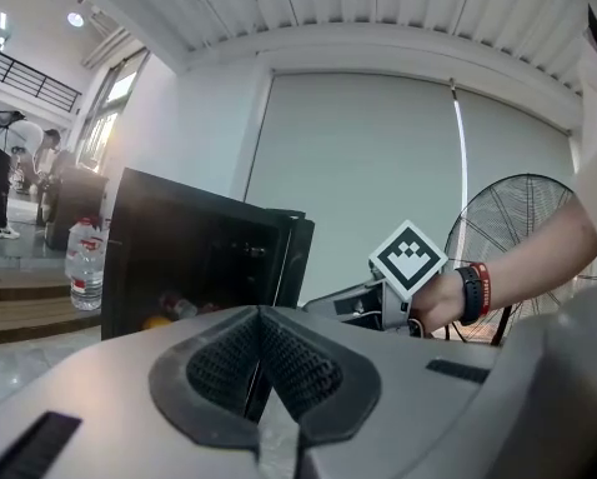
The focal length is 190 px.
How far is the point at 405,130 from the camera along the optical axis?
4.658ft

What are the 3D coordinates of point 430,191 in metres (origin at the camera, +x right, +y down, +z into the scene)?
(1.079, -0.350, 1.403)

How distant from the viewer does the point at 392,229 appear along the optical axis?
146.6cm

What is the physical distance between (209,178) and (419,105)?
2.034 m

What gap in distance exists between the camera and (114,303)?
0.212 metres

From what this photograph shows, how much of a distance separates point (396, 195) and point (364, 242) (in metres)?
0.450

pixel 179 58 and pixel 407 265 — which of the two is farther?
pixel 179 58

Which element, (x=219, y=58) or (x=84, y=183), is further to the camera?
(x=219, y=58)

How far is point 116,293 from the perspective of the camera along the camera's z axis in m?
0.214

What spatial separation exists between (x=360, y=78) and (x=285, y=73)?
31.10 inches

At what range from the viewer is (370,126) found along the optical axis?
1.468m

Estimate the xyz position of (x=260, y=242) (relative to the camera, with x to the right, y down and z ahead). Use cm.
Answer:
(-9.9, 0.8, 49.0)

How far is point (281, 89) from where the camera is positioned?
1.596m

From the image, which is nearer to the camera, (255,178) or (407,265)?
(407,265)

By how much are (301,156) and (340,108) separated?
60.2 cm

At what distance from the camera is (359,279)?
1519mm

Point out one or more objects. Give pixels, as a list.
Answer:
- water bottle (85,264)

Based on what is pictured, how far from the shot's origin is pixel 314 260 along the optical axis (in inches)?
61.98
